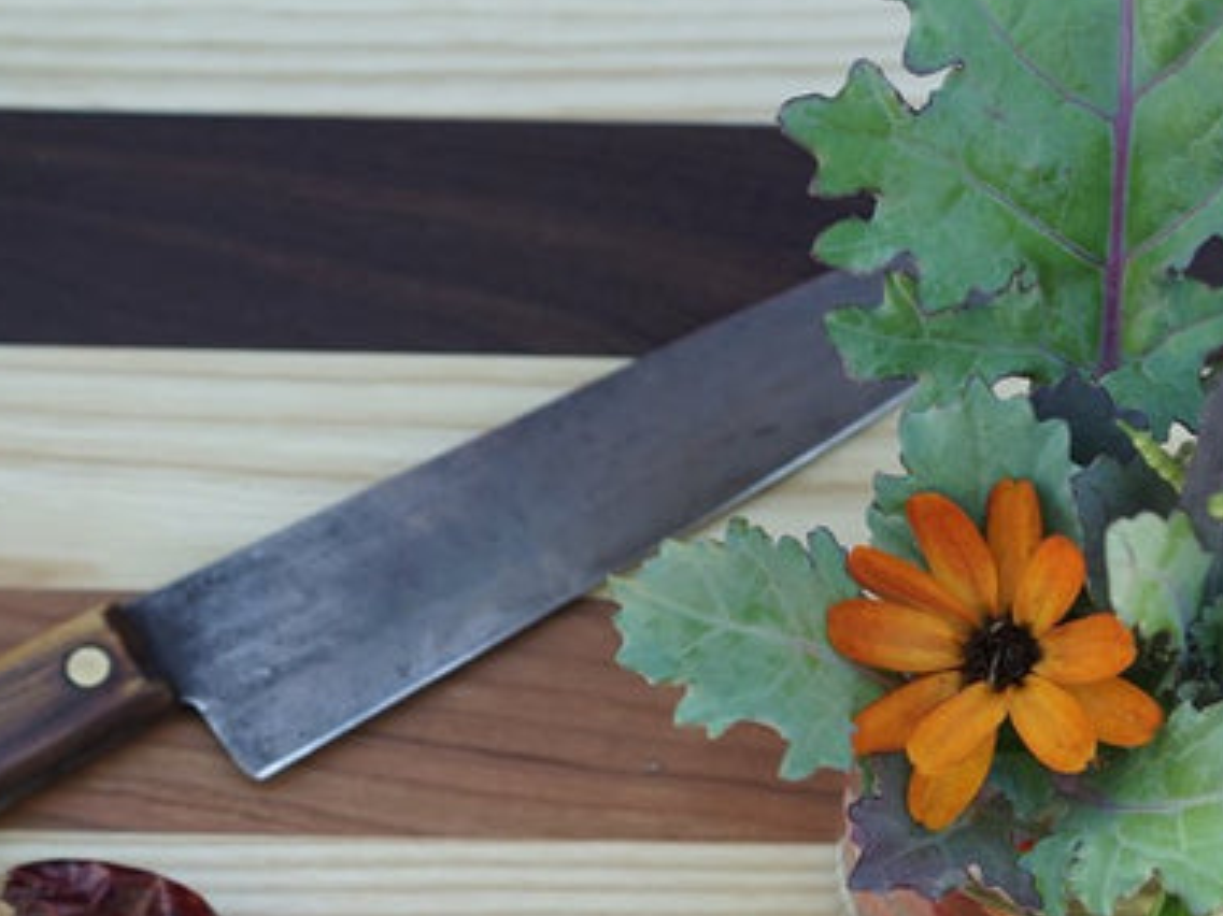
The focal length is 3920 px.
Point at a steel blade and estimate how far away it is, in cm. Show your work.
Position in the image: (498, 527)
Edges: (179, 691), (866, 298)
Apparent span = sqrt((866 - 179)^2 + (691 - 298)^2) = 791 px
True span ≈ 14.8 cm
Distance = focal length * true span / apparent span = 3920 * 14.8 / 791 = 73.3 cm
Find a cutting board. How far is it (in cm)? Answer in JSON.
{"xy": [563, 914], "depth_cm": 72.2}
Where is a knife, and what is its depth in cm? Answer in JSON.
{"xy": [217, 653], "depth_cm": 72.6}
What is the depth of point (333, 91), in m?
0.78
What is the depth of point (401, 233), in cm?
76.8
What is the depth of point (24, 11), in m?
0.79
